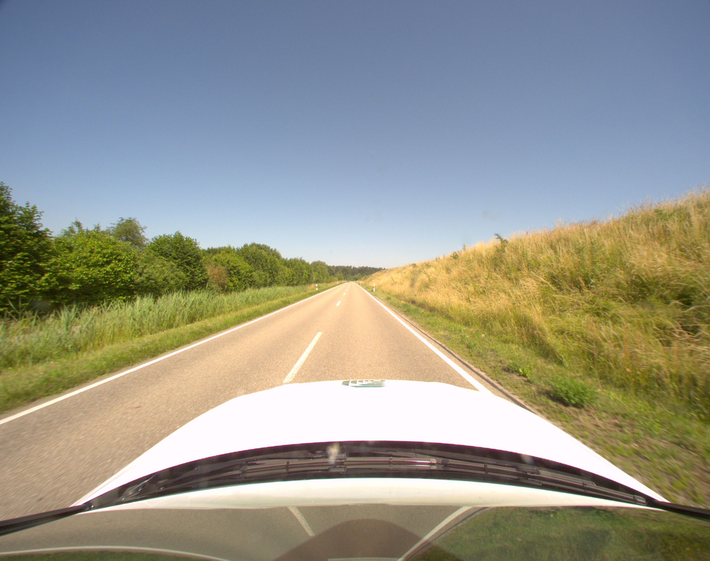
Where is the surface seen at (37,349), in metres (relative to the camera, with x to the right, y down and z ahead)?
(-6.82, 1.46, 5.61)

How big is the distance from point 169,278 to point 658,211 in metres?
24.1

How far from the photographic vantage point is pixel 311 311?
1303 centimetres

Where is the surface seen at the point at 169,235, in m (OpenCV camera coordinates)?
(-14.03, -3.16, 19.62)

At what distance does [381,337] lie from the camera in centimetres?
704

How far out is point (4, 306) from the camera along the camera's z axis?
9871mm

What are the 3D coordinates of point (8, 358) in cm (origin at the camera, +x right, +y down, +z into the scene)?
(-685, 153, 517)

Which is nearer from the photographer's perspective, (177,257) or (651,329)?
(651,329)

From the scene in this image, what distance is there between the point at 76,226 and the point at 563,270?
26.4m

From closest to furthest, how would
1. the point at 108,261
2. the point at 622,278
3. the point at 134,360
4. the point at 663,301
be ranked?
the point at 134,360
the point at 663,301
the point at 622,278
the point at 108,261

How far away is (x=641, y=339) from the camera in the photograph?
4.59m

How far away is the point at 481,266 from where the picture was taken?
15456 millimetres

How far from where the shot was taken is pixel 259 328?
881cm

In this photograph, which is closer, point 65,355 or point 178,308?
point 65,355

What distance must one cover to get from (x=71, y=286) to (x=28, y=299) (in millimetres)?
1353

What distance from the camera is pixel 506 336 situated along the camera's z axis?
681 cm

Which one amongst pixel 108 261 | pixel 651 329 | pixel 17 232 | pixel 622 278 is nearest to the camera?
pixel 651 329

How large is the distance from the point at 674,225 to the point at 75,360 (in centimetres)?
1486

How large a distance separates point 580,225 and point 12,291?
24470 millimetres

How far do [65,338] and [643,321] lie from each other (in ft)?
40.4

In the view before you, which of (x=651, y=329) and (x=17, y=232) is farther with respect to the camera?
(x=17, y=232)

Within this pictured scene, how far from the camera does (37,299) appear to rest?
34.2ft

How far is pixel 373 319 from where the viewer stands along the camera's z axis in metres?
10.3
